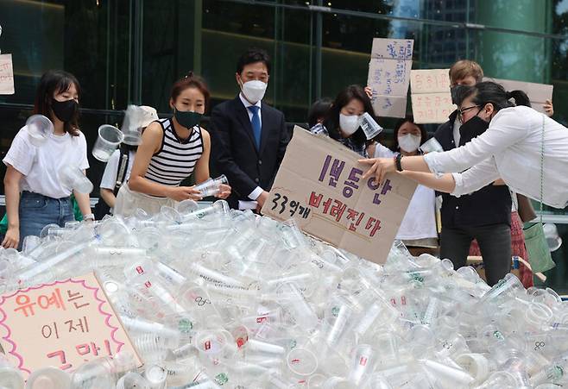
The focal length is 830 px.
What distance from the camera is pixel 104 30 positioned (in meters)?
8.30

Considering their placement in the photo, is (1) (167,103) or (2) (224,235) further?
(1) (167,103)

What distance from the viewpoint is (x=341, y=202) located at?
3789mm

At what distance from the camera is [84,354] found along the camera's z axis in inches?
95.8

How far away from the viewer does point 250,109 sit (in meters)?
5.43

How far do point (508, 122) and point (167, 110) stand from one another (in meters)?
5.38

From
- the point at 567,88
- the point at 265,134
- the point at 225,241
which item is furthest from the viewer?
the point at 567,88

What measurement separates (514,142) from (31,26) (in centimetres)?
578

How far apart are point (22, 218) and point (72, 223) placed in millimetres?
997

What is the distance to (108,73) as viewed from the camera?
27.3ft

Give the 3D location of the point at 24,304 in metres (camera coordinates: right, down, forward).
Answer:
(-0.80, 0.34, 2.58)

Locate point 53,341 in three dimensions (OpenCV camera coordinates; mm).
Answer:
(-681, 435, 2459)

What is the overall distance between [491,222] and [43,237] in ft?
8.42

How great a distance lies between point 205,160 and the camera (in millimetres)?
5023

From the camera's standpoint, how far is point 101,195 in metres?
5.83

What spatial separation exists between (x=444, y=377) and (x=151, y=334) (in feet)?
3.05

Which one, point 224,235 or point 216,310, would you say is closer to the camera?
point 216,310

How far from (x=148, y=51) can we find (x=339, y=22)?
85.4 inches

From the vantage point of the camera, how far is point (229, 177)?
5188 millimetres

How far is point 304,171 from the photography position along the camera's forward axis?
381 cm

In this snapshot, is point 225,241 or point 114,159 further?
point 114,159

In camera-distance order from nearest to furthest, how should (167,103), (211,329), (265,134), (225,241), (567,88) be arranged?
(211,329), (225,241), (265,134), (167,103), (567,88)

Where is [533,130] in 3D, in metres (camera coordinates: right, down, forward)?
(1.10, -0.28, 3.67)
